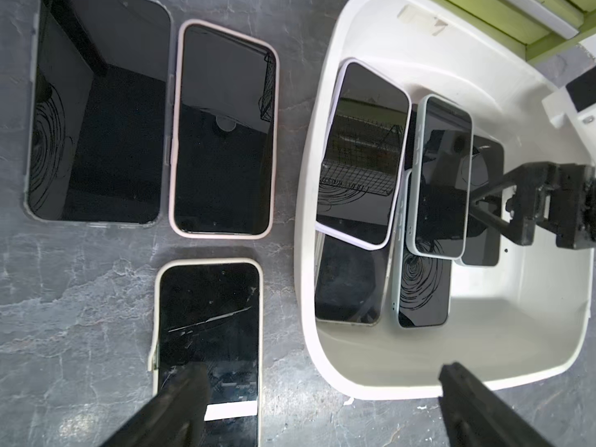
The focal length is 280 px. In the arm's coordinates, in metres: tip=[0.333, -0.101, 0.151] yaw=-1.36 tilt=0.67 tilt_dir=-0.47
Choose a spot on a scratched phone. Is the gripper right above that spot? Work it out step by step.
Scratched phone: at (208, 303)
Where the gripper would land: (245, 294)
Gap right in the image ≈ -0.027 m
Gap up in the image ≈ -0.003 m
Image right, in the arm's axes = (cos(yaw), sin(yaw)) = (cos(-1.36), sin(-1.36)) = (0.209, -0.978)
Image up, in the arm's axes = (-sin(yaw), cos(yaw)) = (0.978, 0.209)
Move = gap right × image right + gap up × image up = -0.027 × (0.209, -0.978) + (-0.003) × (0.978, 0.209) = (-0.009, 0.026) m
Goal = tip + move = (0.333, -0.101) + (-0.009, 0.026) = (0.324, -0.075) m
Distance to move = √((-0.009)² + 0.026²) = 0.028 m
Lined up (within 0.02 m)? 0.028 ≥ 0.02, so no
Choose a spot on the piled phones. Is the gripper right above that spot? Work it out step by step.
Piled phones: at (360, 153)
Where the gripper would land: (245, 294)
Gap right in the image ≈ 0.090 m
Gap up in the image ≈ 0.107 m
Image right, in the arm's axes = (cos(yaw), sin(yaw)) = (cos(-1.36), sin(-1.36)) = (0.209, -0.978)
Image up, in the arm's axes = (-sin(yaw), cos(yaw)) = (0.978, 0.209)
Move = gap right × image right + gap up × image up = 0.090 × (0.209, -0.978) + 0.107 × (0.978, 0.209) = (0.123, -0.066) m
Goal = tip + move = (0.333, -0.101) + (0.123, -0.066) = (0.456, -0.167) m
Distance to move = √(0.123² + (-0.066)²) = 0.140 m
Lined up (within 0.02 m)? 0.140 ≥ 0.02, so no
